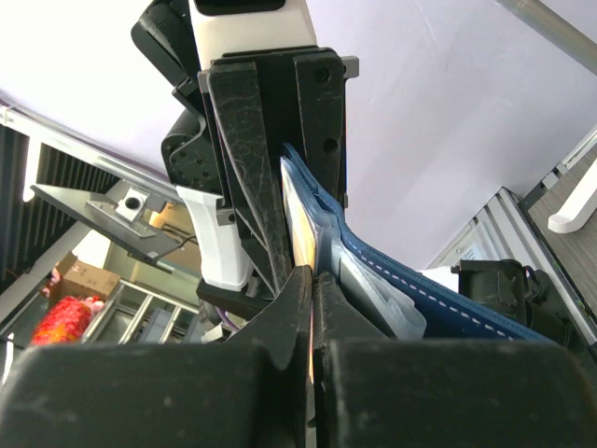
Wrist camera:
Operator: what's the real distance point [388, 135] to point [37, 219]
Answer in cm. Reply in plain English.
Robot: Measured point to point, point [388, 135] and point [37, 219] are 414.4 cm apart.
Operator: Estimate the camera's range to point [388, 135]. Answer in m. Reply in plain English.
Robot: Seen from the camera, point [388, 135] lies at a depth of 0.665 m.
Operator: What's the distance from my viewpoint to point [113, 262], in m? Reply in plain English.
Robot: Measured from the camera, point [113, 262] is 4.164 m away.
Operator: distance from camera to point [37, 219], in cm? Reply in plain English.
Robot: The distance from the camera to point [37, 219] is 389.7 cm.
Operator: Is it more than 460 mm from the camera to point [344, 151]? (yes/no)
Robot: no
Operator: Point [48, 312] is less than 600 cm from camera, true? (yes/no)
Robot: yes
